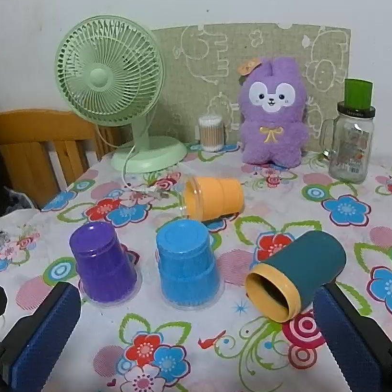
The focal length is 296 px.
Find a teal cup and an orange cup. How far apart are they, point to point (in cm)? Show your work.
Teal cup: at (297, 275), depth ≈ 26.3 cm
Orange cup: at (215, 197), depth ≈ 40.6 cm
Offset across the image ≈ 10.3 cm
Depth offset = 40.6 - 26.3 = 14.3 cm
Straight-line distance = √(offset across the image² + depth offset²) = √(10.3² + 14.3²) = 17.6 cm
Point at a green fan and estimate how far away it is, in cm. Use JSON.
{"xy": [114, 81], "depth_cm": 46.9}
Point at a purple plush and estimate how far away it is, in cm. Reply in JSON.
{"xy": [273, 115], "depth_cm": 53.1}
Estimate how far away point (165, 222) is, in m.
0.45
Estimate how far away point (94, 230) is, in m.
0.31
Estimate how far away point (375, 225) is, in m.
0.39
